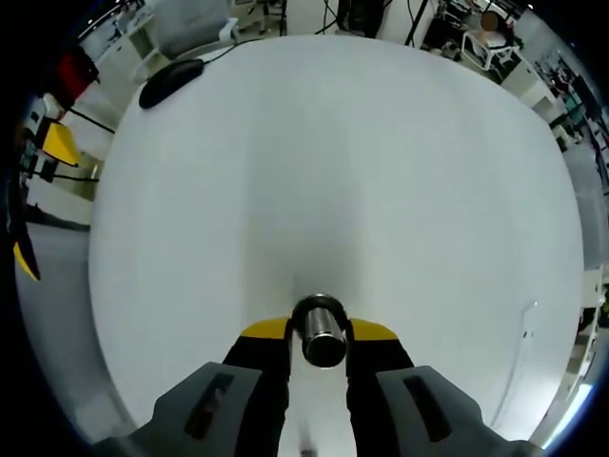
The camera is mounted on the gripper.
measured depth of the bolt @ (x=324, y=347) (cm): 7.3
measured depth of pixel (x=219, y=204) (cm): 15.0
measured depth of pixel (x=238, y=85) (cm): 17.4
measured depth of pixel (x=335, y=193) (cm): 15.2
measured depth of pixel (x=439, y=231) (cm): 14.9
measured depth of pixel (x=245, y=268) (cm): 14.1
